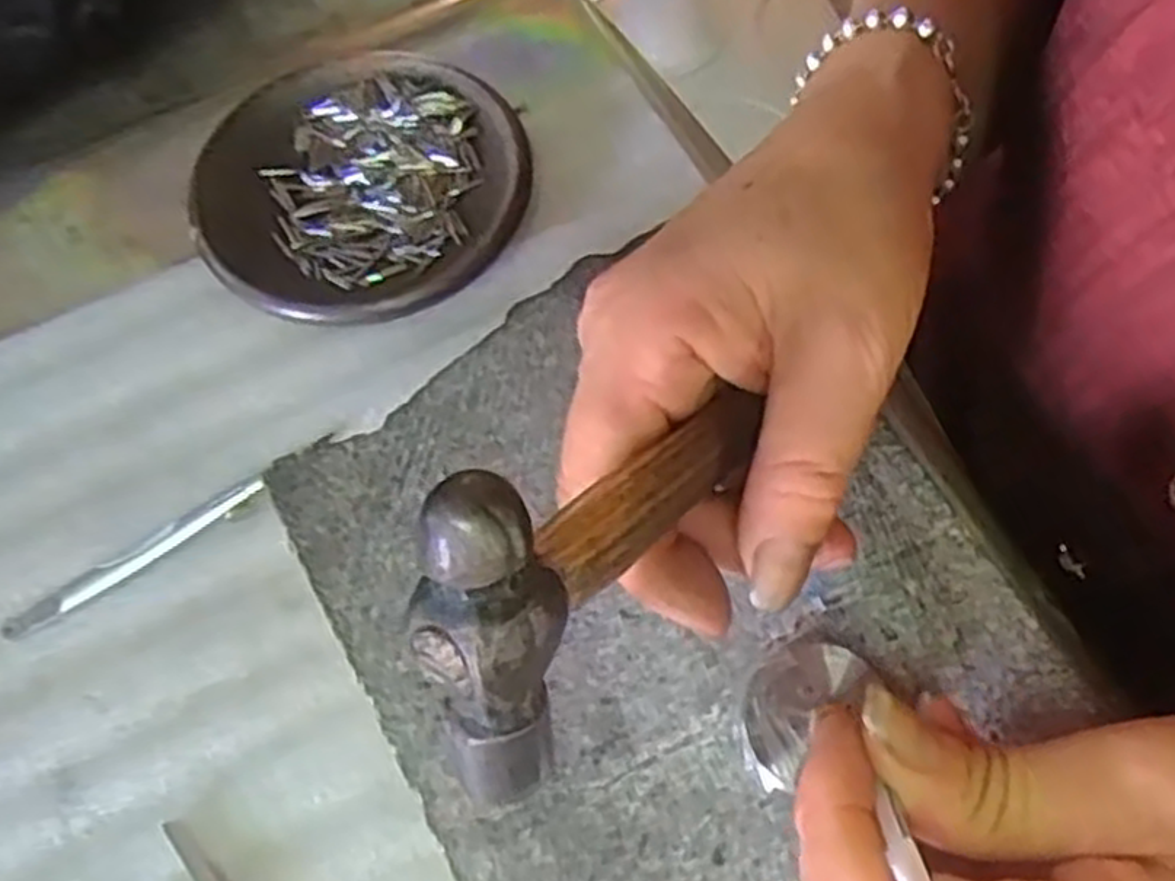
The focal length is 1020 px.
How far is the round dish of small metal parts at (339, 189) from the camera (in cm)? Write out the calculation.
Endpoints: (188, 187), (533, 187)
Actual span ≈ 12.3 cm
Span in the image = 533 - 188 = 345 px
Distance from the camera = focal length * actual span / span in the image = 1020 * 12.3 / 345 = 36.4 cm
